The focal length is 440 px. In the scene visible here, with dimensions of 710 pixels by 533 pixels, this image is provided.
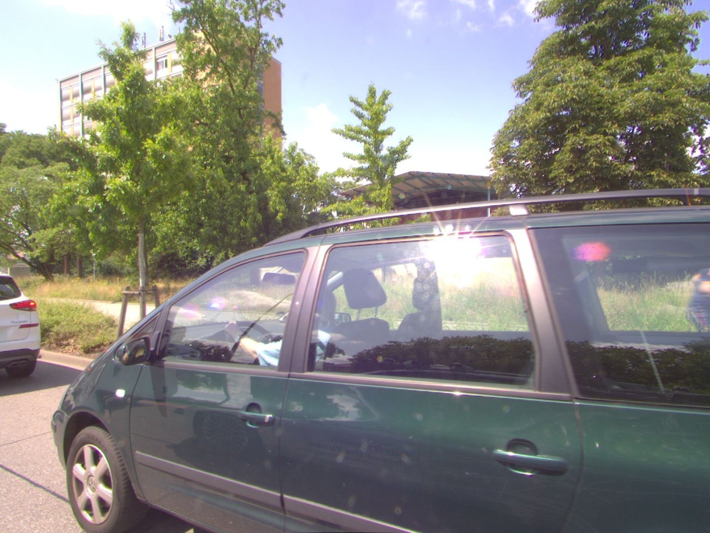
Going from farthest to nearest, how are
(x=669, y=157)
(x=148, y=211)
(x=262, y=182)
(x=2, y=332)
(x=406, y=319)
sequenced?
(x=262, y=182)
(x=669, y=157)
(x=148, y=211)
(x=2, y=332)
(x=406, y=319)

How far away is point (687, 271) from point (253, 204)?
18.7 m

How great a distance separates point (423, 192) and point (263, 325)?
49.8 meters

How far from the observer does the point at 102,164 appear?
733 centimetres

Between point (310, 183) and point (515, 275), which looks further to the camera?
point (310, 183)

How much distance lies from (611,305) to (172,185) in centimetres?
867

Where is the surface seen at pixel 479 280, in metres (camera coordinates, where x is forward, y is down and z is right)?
(1.39, 0.04, 0.39)

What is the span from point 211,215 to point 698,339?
64.1 ft

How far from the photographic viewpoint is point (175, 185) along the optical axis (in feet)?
28.1

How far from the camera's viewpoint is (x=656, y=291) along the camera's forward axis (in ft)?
4.35

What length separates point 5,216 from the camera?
27895 millimetres

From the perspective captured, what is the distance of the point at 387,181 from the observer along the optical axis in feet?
54.7

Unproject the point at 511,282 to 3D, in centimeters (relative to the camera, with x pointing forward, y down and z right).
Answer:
(147, 5, 52)

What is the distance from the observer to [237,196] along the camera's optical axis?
62.5 feet

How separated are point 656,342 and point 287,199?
21.3 metres

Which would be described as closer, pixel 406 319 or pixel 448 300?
pixel 448 300

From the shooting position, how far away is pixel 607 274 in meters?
1.45

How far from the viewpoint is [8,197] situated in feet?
85.2

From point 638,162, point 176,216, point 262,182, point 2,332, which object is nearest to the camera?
point 2,332

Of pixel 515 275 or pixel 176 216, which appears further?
pixel 176 216

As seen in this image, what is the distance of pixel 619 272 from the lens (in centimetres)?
149

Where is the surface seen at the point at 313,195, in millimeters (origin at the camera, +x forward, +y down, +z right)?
(18964, -2958, -1831)

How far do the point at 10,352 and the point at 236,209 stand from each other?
45.6ft
